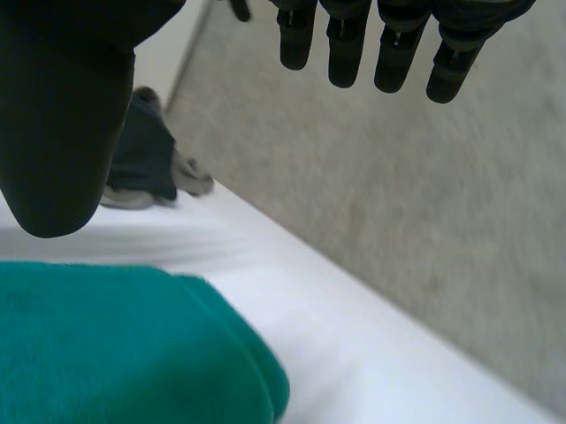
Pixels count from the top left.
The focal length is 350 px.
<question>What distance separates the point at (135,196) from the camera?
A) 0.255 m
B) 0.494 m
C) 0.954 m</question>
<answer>B)</answer>
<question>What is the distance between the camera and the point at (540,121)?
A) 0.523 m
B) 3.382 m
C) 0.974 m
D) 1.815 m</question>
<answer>A)</answer>
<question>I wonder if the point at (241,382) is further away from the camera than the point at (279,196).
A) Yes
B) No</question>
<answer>B)</answer>
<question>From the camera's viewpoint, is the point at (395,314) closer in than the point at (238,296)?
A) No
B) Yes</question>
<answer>A)</answer>
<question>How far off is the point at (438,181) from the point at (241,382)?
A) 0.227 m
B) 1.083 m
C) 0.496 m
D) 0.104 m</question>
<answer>C)</answer>
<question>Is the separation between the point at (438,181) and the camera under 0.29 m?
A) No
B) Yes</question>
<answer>A)</answer>
